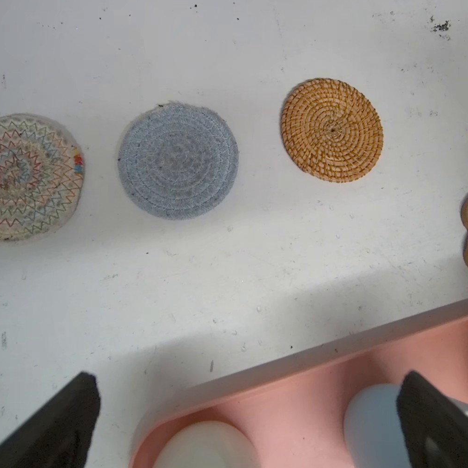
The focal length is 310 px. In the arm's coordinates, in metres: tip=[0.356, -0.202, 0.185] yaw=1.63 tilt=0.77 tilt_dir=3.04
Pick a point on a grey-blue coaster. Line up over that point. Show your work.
Grey-blue coaster: pixel (178, 157)
Going straight down, the gripper lands at: (212, 336)
Gap right in the picture ≈ -0.037 m
Gap up in the picture ≈ 0.144 m
Picture right, in the arm's axes = (cos(yaw), sin(yaw)) = (cos(1.63), sin(1.63)) = (-0.059, 0.998)
Picture up, in the arm's axes = (-sin(yaw), cos(yaw)) = (-0.998, -0.059)
Move = gap right × picture right + gap up × picture up = -0.037 × (-0.059, 0.998) + 0.144 × (-0.998, -0.059) = (-0.142, -0.045) m
Goal = tip + move = (0.356, -0.202) + (-0.142, -0.045) = (0.214, -0.247) m
Length of the move = √((-0.142)² + (-0.045)²) = 0.149 m
Already lined up (within 0.02 m)? 0.149 ≥ 0.02, so no
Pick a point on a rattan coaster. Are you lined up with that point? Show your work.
Rattan coaster: pixel (16, 164)
Going straight down, the gripper lands at: (212, 336)
Gap right in the picture ≈ -0.168 m
Gap up in the picture ≈ 0.128 m
Picture right, in the arm's axes = (cos(yaw), sin(yaw)) = (cos(1.63), sin(1.63)) = (-0.059, 0.998)
Picture up, in the arm's axes = (-sin(yaw), cos(yaw)) = (-0.998, -0.059)
Move = gap right × picture right + gap up × picture up = -0.168 × (-0.059, 0.998) + 0.128 × (-0.998, -0.059) = (-0.118, -0.175) m
Goal = tip + move = (0.356, -0.202) + (-0.118, -0.175) = (0.238, -0.377) m
Length of the move = √((-0.118)² + (-0.175)²) = 0.211 m
Lined up (within 0.02 m)? 0.211 ≥ 0.02, so no
